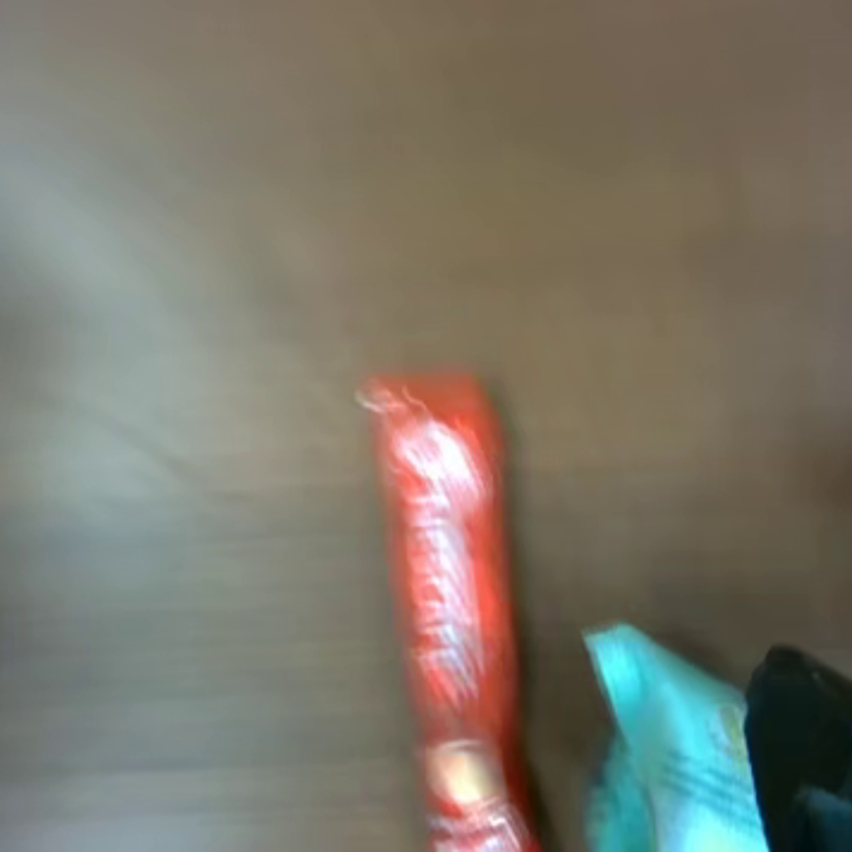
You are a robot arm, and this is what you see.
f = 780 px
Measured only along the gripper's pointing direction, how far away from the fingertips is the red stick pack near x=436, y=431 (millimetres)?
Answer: 144mm
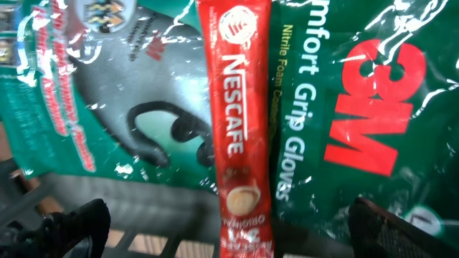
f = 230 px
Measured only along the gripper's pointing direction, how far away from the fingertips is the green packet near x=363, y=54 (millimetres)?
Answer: 35mm
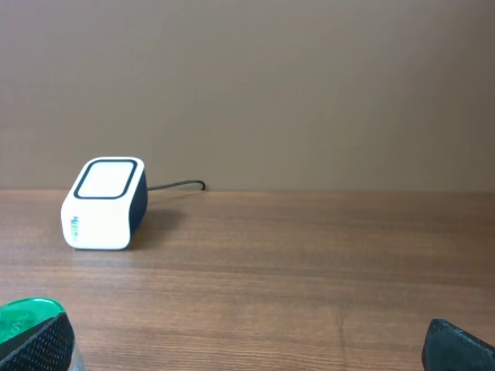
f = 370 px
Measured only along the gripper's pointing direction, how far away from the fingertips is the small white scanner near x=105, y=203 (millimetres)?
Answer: 349mm
